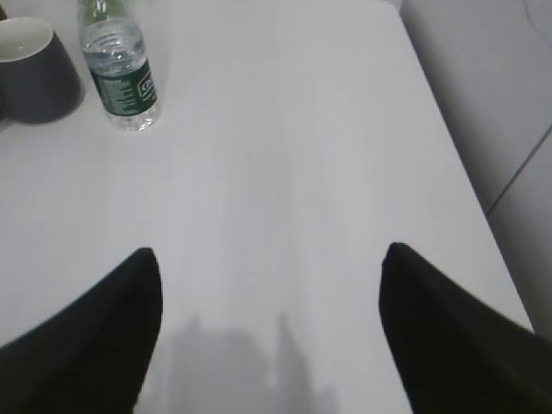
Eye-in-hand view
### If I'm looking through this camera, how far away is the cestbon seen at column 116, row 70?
400 millimeters

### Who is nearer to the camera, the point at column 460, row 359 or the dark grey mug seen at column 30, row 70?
The point at column 460, row 359

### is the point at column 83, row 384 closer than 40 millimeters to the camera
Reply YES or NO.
NO

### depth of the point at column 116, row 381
93 millimeters

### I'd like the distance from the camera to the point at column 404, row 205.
424 millimeters

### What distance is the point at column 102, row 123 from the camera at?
475 millimeters

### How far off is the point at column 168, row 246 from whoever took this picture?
392 millimeters

